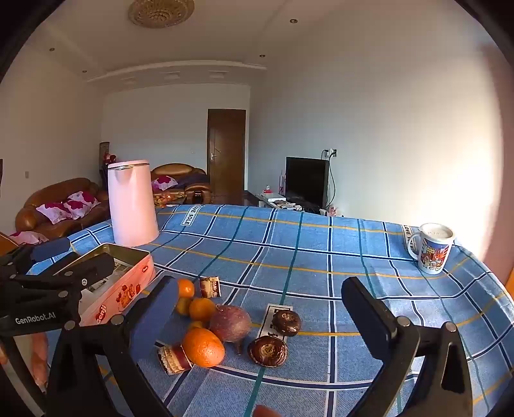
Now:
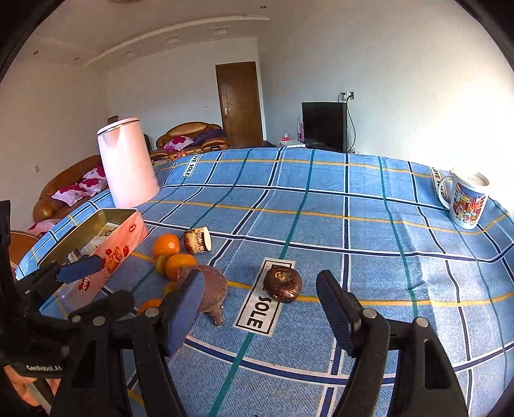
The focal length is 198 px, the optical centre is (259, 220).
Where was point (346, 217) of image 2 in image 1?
[330, 272]
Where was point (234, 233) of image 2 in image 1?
[239, 283]
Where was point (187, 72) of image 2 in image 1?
[181, 111]
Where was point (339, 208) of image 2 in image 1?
[323, 264]
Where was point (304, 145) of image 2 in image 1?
[284, 198]
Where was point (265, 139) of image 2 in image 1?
[246, 188]
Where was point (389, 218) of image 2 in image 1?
[365, 272]
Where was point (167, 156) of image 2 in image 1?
hidden
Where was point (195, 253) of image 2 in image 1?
[209, 297]
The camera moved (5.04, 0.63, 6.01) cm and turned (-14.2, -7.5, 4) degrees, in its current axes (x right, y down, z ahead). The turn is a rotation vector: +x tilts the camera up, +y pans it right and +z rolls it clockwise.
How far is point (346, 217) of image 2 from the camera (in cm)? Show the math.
Same point in image 1: (330, 272)
Lens distortion: too large to triangulate
Estimated depth ≈ 29.0 cm
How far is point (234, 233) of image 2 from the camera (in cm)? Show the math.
Same point in image 1: (239, 283)
Lens distortion: small
Without the rotation = (239, 283) rotated by (14.2, 7.5, -4) degrees = (268, 232)
Parallax in x = 268 - 234 = 34 px
Pixels from centre = 268 - 259 = 9 px
Depth = (focal length * move right - pixels from centre * move ahead) / parallax = (198 * 5.04 - 9 * 6.01) / 34 = (997.92 - 54.09) / 34 = 943.83 / 34 = 27.8 cm
